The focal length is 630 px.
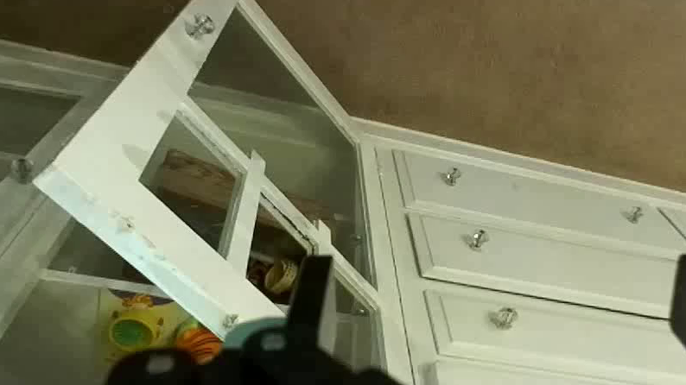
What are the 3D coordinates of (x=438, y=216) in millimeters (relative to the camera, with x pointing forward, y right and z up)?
(1162, 177, -44)

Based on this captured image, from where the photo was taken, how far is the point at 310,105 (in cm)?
138.8

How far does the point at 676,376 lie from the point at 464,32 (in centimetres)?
82.4

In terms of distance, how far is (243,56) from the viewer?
1.37 meters

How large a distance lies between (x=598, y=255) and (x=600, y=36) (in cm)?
53.7

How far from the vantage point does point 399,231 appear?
1099mm

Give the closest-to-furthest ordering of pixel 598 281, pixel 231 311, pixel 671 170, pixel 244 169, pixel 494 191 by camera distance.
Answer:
1. pixel 231 311
2. pixel 244 169
3. pixel 598 281
4. pixel 494 191
5. pixel 671 170

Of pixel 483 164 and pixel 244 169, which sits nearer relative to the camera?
pixel 244 169

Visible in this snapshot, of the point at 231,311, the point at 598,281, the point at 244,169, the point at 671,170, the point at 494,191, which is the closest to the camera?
the point at 231,311

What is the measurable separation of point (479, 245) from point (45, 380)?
27.09 inches

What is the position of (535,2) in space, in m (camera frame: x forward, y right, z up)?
(1.359, 0.420, 0.416)

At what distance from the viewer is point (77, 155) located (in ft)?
1.63

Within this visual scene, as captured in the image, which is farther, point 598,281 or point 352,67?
point 352,67

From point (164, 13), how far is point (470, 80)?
26.81 inches

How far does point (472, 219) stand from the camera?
1177mm

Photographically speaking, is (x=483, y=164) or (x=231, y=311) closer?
(x=231, y=311)

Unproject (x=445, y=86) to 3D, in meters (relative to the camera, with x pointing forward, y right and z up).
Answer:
(1.454, 0.238, 0.245)

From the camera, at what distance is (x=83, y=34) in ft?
4.56

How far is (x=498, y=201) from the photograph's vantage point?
127.4 centimetres

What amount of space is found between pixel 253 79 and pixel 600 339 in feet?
2.95

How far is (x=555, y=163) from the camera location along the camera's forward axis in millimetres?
1539

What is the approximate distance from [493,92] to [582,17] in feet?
0.83

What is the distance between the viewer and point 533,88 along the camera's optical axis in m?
1.46
